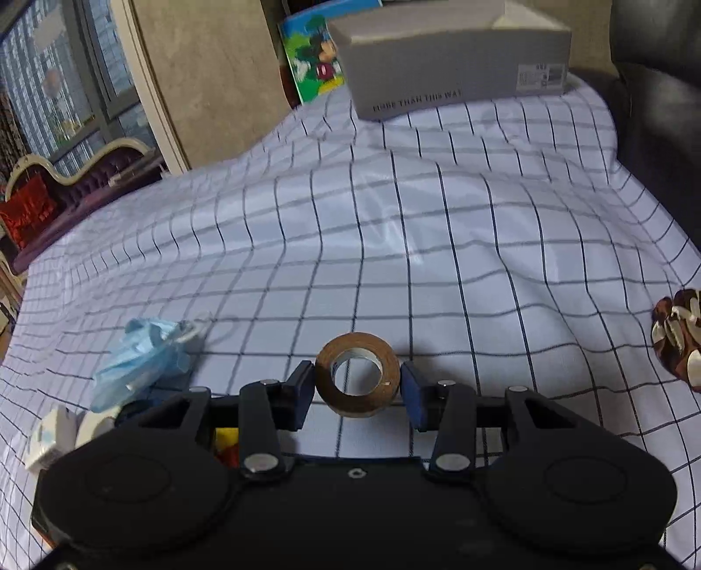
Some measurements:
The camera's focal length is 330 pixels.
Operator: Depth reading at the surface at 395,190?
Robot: 0.28 m
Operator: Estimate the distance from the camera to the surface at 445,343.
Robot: 0.21 m
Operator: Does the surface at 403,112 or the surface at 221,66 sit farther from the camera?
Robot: The surface at 221,66
